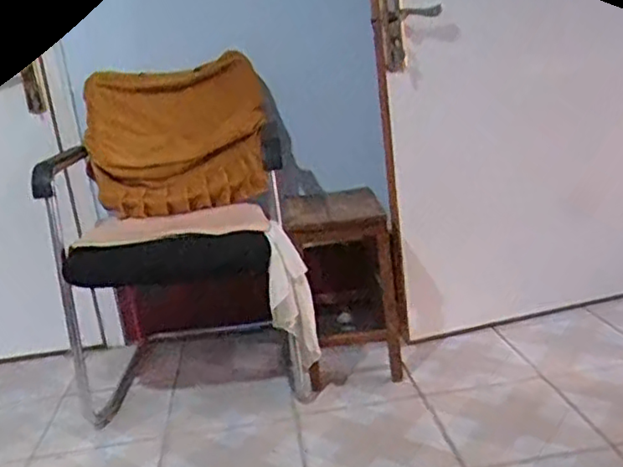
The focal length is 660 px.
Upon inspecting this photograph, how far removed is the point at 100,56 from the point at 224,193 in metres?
0.523

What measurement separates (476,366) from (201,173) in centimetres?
80.9

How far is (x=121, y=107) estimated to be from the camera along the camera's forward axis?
5.481 feet

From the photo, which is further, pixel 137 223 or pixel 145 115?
pixel 145 115

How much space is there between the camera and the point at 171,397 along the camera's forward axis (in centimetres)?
155.8

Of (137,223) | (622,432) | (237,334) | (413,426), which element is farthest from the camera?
(237,334)

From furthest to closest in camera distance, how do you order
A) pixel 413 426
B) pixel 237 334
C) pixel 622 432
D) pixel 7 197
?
pixel 7 197 → pixel 237 334 → pixel 413 426 → pixel 622 432

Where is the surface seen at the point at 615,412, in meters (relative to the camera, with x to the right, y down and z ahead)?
(0.578, 0.340, 1.255)

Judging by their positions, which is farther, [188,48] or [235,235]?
[188,48]

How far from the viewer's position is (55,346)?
190.6 cm

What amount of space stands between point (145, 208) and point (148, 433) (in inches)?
21.42

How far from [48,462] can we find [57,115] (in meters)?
0.898

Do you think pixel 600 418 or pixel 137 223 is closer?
pixel 600 418

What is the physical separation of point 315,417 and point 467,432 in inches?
12.52

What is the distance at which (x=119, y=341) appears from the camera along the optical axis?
1.852 metres

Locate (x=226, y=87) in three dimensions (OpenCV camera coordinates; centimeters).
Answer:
(-21.2, -36.5, 164.7)

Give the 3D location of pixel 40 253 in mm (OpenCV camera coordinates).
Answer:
(-766, 56, 1865)

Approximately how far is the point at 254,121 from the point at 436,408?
0.794m

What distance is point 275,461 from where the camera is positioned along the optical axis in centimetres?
127.6

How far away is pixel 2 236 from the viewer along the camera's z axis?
1863 millimetres

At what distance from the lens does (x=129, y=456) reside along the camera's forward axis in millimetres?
1351

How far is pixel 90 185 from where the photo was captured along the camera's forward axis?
5.946 ft

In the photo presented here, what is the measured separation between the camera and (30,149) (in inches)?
70.22
